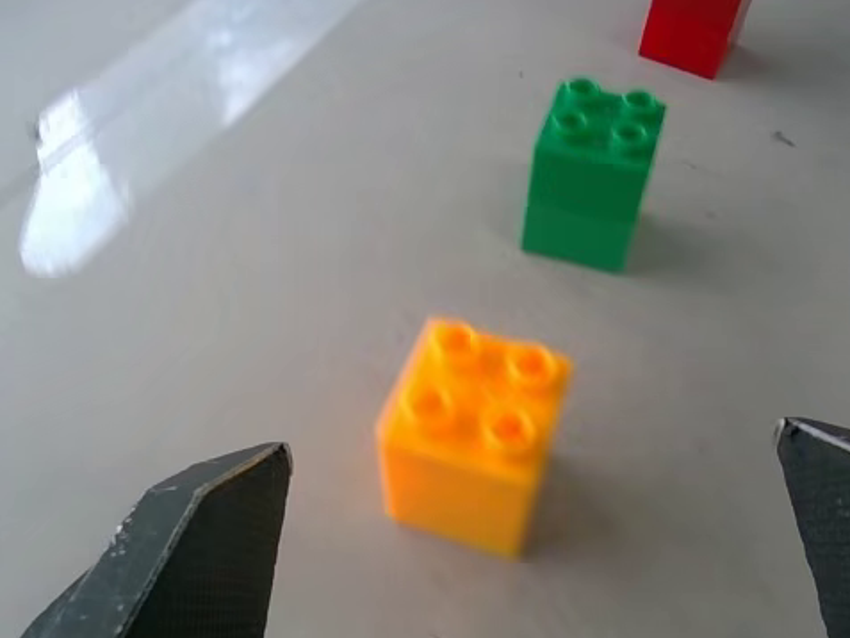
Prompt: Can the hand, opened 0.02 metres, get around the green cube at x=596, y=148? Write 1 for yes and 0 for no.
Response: 0

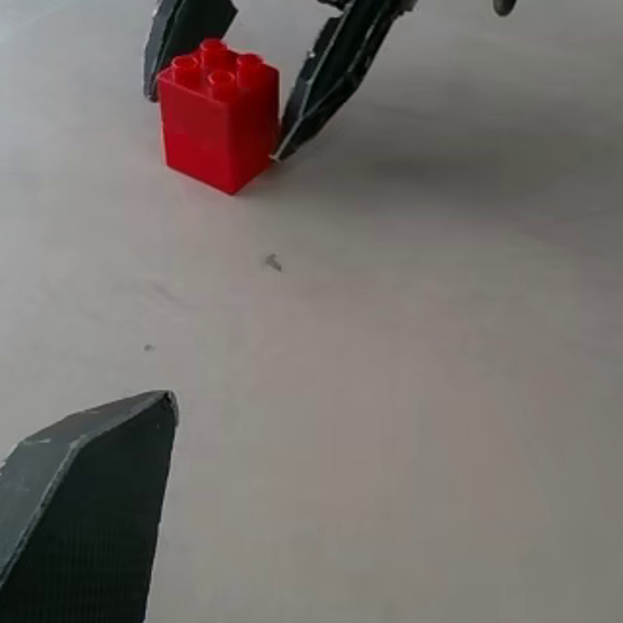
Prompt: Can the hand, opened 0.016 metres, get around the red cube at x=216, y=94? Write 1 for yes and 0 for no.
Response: 0

